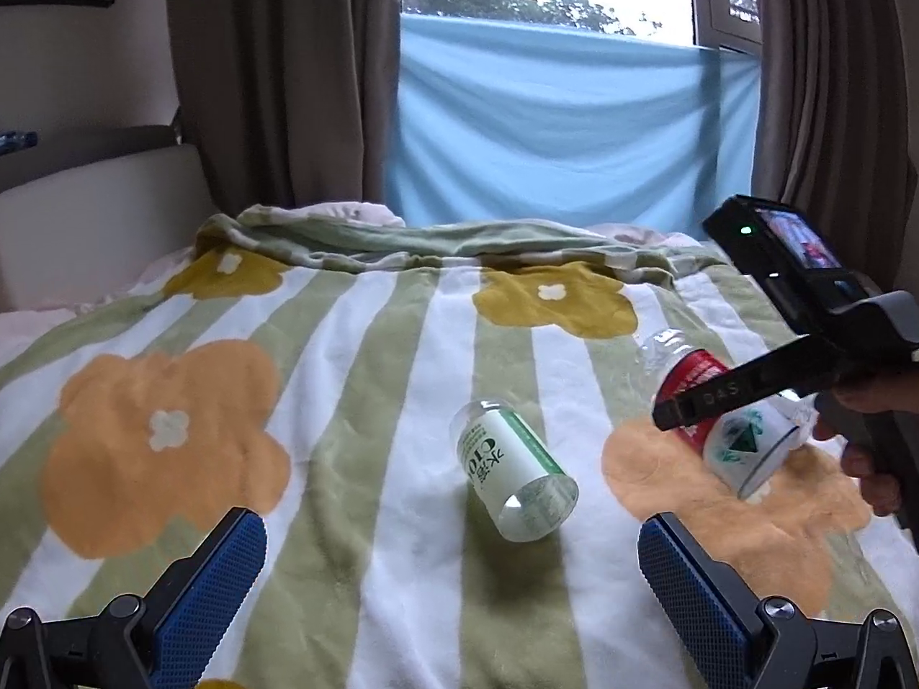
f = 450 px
Q: The green-labelled cup vs the blue sheet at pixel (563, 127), which is nearer the lens?
a. the green-labelled cup
b. the blue sheet
A: a. the green-labelled cup
Q: how wide would u say the green-labelled cup is
a. 3.7 in
b. 2.3 in
A: b. 2.3 in
Q: What distance is the cushion from the camera at?
a. 61.5 in
b. 37.3 in
c. 22.6 in
A: c. 22.6 in
